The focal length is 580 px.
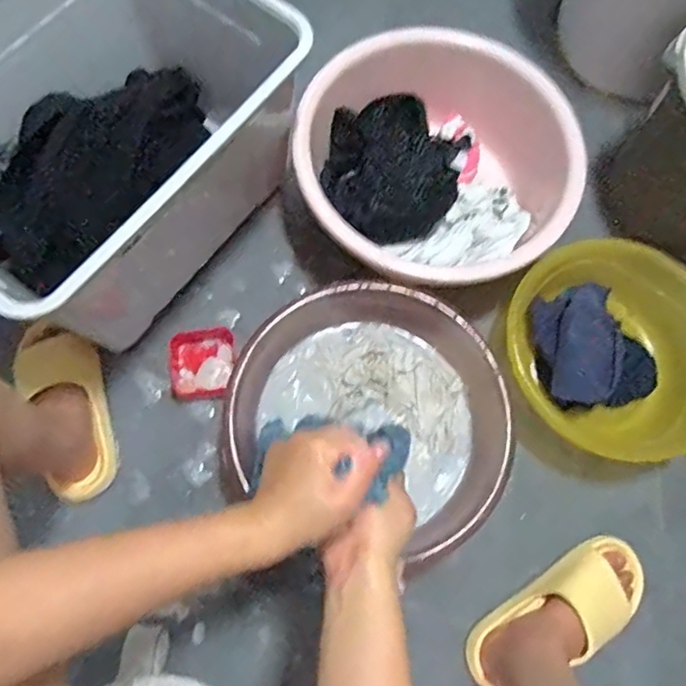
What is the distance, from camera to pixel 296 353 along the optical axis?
0.772m

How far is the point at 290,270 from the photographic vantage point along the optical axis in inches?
34.01

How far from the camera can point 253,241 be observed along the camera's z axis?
874 millimetres

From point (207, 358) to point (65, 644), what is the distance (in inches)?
19.22

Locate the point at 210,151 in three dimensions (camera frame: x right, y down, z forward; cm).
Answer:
(-13.6, -19.7, 59.0)

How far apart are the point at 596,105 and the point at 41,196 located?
3.060 ft

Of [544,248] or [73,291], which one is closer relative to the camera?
[73,291]

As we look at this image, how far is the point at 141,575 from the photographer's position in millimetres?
385

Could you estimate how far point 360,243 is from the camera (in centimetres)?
73.1

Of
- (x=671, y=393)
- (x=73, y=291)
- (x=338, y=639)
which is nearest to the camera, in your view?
(x=338, y=639)

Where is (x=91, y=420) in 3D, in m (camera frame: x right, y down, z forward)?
(-0.323, 0.099, 0.752)

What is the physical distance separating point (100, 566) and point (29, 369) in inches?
19.88

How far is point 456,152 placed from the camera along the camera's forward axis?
83.3 centimetres

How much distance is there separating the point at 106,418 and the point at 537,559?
0.614 meters

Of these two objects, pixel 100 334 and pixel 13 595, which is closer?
pixel 13 595

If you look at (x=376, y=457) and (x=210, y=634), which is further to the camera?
(x=210, y=634)

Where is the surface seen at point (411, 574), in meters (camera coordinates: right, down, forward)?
(0.076, 0.255, 0.643)

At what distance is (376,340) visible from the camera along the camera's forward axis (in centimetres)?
77.0

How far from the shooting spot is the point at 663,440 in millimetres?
767

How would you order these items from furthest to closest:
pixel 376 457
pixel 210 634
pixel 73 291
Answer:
pixel 210 634 → pixel 73 291 → pixel 376 457

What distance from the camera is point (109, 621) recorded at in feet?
1.234

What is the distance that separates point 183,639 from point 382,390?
38.4cm

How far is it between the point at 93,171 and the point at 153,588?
1.837ft
